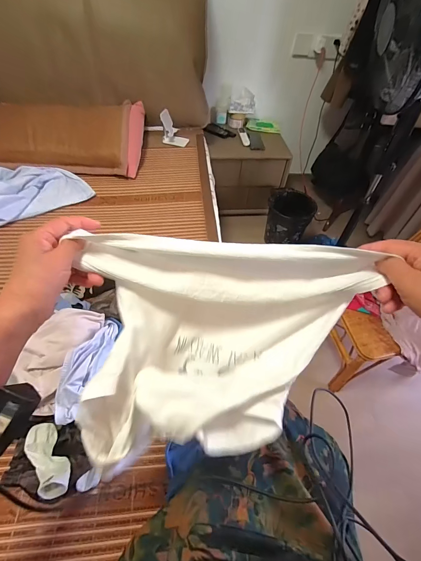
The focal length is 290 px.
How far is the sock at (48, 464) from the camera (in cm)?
52.6
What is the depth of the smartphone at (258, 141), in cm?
156.2
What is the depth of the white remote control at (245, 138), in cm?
157.4
